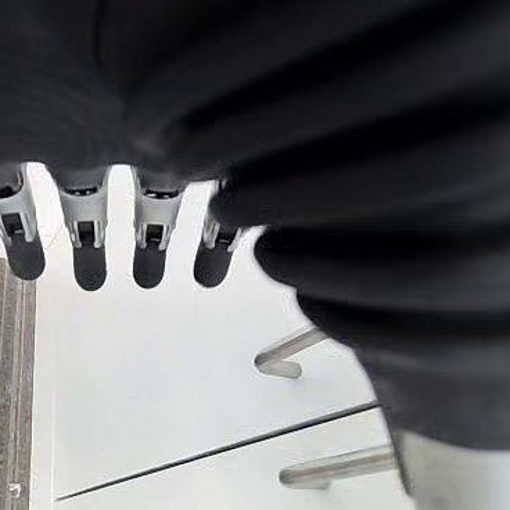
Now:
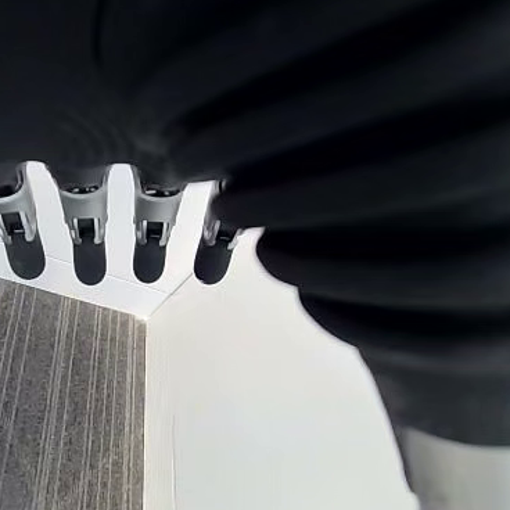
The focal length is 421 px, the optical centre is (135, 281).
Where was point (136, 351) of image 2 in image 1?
[26, 297]
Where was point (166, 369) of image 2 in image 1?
[55, 312]
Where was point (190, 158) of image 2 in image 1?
on the gripper
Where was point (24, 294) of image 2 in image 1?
out of view
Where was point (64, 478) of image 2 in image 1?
out of view
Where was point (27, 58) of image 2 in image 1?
on the gripper
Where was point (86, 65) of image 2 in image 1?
on the gripper
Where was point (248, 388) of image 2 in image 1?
[115, 314]
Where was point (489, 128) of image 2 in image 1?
on the gripper
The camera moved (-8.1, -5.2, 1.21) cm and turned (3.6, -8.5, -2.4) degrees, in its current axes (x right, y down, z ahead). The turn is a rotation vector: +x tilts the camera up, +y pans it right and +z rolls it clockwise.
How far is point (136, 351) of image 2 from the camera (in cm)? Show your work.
In image 1: (26, 297)
Lens distortion: small
Without the rotation = (26, 297) rotated by (-3.6, 8.5, 2.4) degrees = (89, 320)
Shift in x = 89 - 136 = -47 px
Pixels from centre = 89 - 135 = -46 px
Depth = (focal length * move right - pixels from centre * move ahead) / shift = (421 * (-8.1) - (-46) * 1.21) / (-47) = (-3410.1 - (-55.66)) / (-47) = -3354.44 / (-47) = 71.4 cm
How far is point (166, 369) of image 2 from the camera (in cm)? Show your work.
In image 1: (55, 312)
Lens distortion: small
Without the rotation = (55, 312) rotated by (-3.6, 8.5, 2.4) degrees = (116, 336)
Shift in x = 116 - 166 = -50 px
Pixels from centre = 116 - 135 = -19 px
Depth = (focal length * move right - pixels from centre * move ahead) / shift = (421 * (-8.1) - (-19) * 1.21) / (-50) = (-3410.1 - (-22.99)) / (-50) = -3387.11 / (-50) = 67.7 cm
